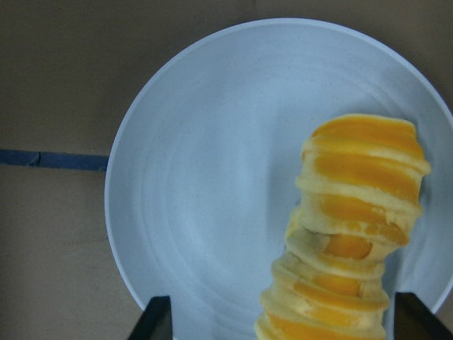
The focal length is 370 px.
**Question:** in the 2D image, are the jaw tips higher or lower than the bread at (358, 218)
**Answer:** Lower.

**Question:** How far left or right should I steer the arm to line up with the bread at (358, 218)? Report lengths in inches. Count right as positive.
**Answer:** 1.4

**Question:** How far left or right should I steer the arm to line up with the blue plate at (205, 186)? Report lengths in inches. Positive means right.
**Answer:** -1.6

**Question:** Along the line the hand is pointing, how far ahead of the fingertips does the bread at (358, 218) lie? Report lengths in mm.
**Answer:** 11

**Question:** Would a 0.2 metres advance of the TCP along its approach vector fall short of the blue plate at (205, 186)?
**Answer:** No.

